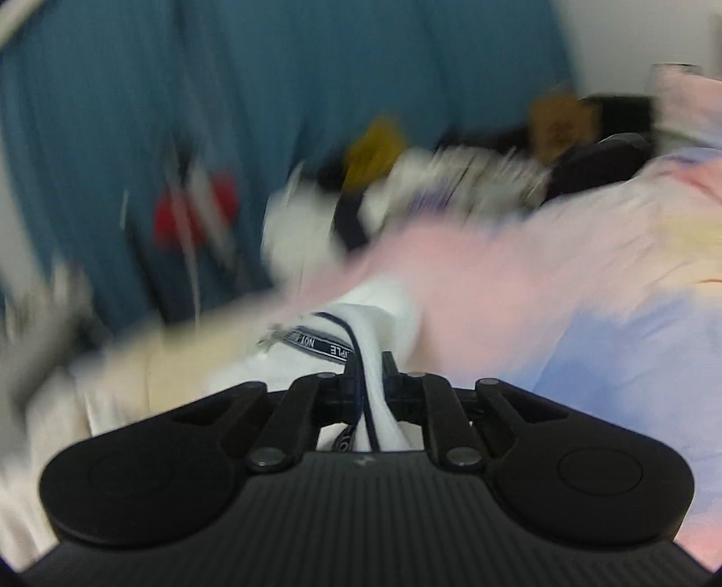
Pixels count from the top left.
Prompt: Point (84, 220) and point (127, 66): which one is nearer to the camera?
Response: Point (127, 66)

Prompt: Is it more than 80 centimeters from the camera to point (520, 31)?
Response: Yes

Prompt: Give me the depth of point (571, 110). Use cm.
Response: About 105.7 centimeters

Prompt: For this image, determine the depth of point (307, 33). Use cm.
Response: About 109.5 centimeters

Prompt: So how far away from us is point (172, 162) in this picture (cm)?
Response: About 108.1 centimeters

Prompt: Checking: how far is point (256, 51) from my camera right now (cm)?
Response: About 109.6 centimeters

